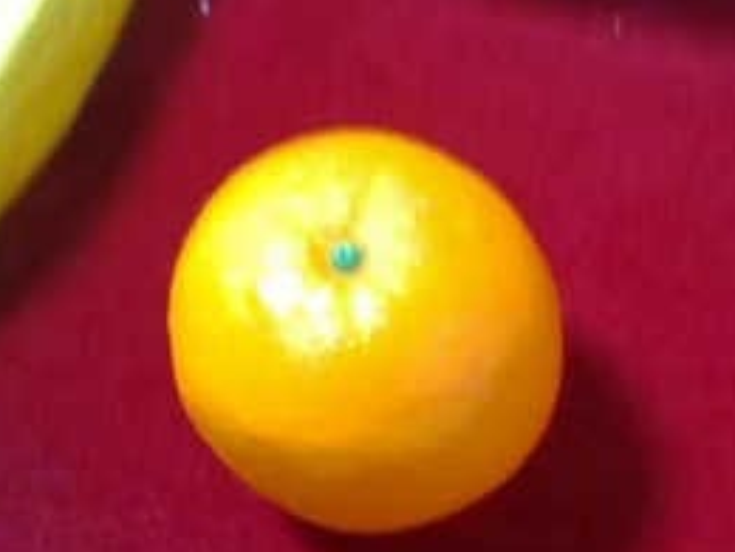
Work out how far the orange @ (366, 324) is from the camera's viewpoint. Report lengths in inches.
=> Roughly 12.1 in.
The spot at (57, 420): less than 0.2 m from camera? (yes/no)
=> No.
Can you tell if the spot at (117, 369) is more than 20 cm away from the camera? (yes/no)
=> Yes.
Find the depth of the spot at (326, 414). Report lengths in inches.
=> Roughly 12.2 in.
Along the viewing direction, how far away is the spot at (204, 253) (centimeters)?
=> 32.4 cm or so.
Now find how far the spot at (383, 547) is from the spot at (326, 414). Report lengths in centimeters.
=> It's about 6.4 cm.
